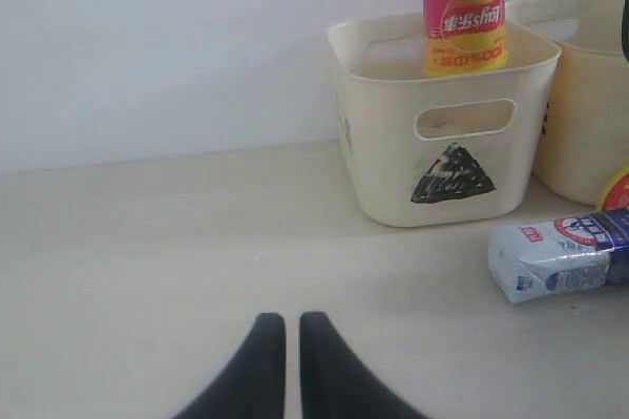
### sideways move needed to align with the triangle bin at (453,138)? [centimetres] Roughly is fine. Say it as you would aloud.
thirteen centimetres right

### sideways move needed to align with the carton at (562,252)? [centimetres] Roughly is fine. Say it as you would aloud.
eighteen centimetres right

